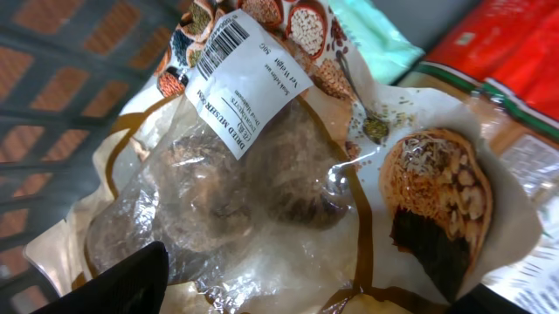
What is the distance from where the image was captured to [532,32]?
0.307 feet

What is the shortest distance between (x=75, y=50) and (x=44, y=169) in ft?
0.291

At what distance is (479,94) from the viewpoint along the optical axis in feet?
0.314

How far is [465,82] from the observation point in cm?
9.9

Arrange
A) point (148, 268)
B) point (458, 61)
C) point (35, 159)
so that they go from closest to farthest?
point (148, 268)
point (458, 61)
point (35, 159)

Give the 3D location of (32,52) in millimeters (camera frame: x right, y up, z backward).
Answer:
(-112, 48, -127)

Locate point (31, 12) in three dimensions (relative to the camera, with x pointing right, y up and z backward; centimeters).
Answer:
(-10.3, 6.0, -11.6)

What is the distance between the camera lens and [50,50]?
0.131 metres

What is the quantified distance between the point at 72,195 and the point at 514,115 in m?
0.242

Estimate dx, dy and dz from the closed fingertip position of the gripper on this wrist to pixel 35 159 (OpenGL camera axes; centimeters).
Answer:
(-14.9, 3.3, -7.7)

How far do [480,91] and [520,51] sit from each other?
1.7 centimetres

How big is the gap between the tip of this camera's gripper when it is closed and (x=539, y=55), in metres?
0.108

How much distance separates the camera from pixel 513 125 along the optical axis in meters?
0.091

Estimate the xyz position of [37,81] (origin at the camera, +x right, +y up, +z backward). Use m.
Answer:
(-0.120, 0.038, -0.138)

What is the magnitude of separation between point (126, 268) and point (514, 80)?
0.429 feet

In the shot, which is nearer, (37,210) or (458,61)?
(458,61)

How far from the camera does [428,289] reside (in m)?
0.071

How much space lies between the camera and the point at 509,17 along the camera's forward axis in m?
0.100

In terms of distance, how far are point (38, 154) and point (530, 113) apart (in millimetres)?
241

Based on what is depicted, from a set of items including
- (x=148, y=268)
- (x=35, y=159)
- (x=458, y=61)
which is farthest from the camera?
(x=35, y=159)

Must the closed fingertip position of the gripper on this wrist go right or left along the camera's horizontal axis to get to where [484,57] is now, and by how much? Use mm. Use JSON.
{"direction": "right", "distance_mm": 73}

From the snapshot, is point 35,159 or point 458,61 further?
point 35,159

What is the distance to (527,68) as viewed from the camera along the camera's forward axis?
0.300 feet

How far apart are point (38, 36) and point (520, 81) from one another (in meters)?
0.189

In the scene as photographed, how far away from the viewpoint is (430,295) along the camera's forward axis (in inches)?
2.78
